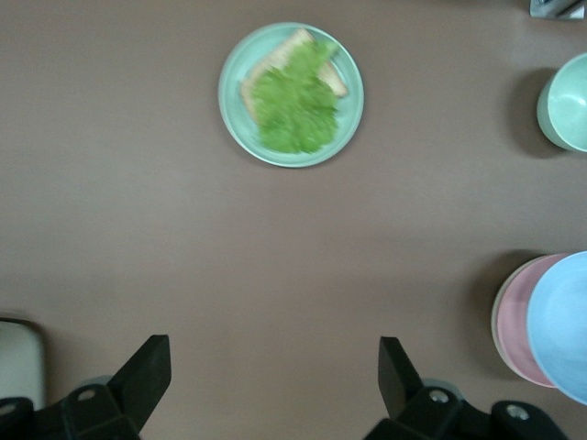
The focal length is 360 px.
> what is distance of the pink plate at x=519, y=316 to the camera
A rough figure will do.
approx. 19 inches
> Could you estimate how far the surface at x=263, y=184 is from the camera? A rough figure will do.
approx. 21 inches
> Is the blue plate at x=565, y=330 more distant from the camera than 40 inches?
no
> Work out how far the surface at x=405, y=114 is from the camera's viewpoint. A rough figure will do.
approx. 21 inches
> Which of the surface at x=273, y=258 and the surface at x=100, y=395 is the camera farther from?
the surface at x=273, y=258
